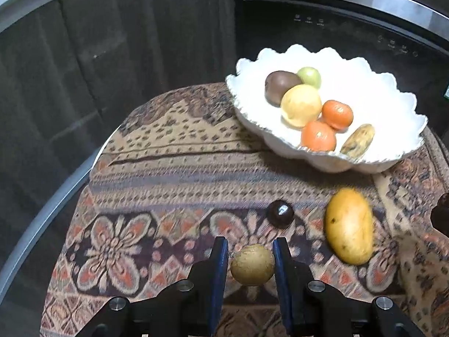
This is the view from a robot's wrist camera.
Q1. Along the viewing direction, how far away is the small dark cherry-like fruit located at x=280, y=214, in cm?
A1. 21.3 cm

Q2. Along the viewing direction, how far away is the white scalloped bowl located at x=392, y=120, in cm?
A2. 28.8 cm

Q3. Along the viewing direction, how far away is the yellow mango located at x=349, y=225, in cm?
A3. 19.0 cm

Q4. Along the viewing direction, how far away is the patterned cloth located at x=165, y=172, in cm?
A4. 26.7 cm

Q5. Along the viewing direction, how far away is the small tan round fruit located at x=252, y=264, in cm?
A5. 10.5 cm

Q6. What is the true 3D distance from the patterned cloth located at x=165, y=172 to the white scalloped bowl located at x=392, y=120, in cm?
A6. 33.7 cm

